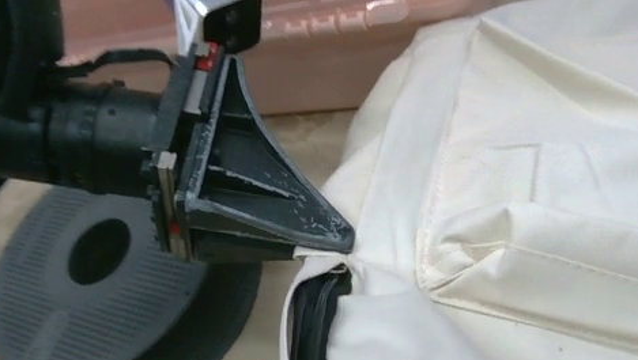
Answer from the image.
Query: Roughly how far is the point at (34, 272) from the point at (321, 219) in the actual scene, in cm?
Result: 25.8
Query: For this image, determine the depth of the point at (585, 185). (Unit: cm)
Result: 28.2
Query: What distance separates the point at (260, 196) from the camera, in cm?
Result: 29.3
